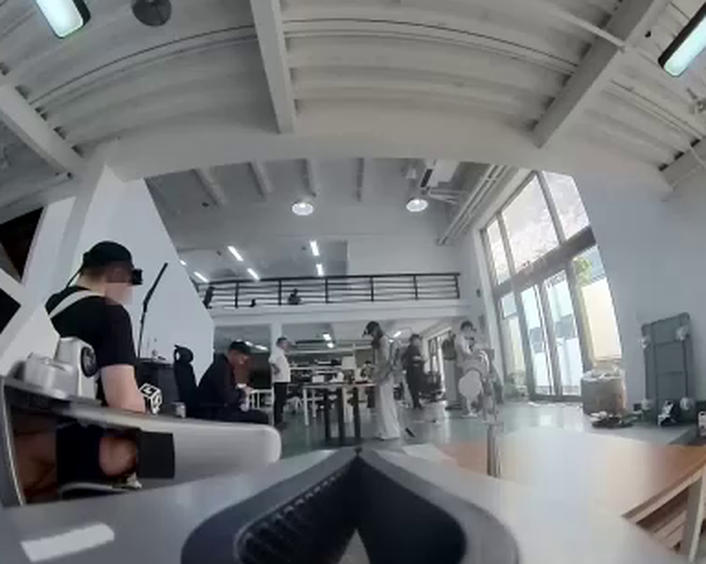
Quick one: depth of the lamp near 491,428?
(A) 3.3 feet (B) 2.0 feet
Answer: B
So how far away from us is pixel 432,217 in this picture?
(A) 27.4 feet (B) 45.8 feet
Answer: A
Which sits in front relative to the camera, pixel 515,208 or pixel 583,340?
(A) pixel 583,340 (B) pixel 515,208
Answer: A
So how far away from us is pixel 361,101 in this picture?
(A) 6.1 feet (B) 11.8 feet
Answer: A
Distance, pixel 361,101 to the lamp near 491,428?
(A) 13.9 feet (B) 56.3 feet (C) 28.0 feet (D) 6.9 feet
Answer: D
Estimate the camera's range to pixel 580,349.
(A) 8.1 feet (B) 12.4 feet
Answer: B
For the log: distance between pixel 497,214 and pixel 580,349?
(A) 12.9 feet (B) 25.4 feet (C) 99.1 feet (D) 50.2 feet
Answer: A
Where along the depth axis is pixel 594,307, counting from the camera?
(A) 11.8 feet (B) 6.4 feet
Answer: A
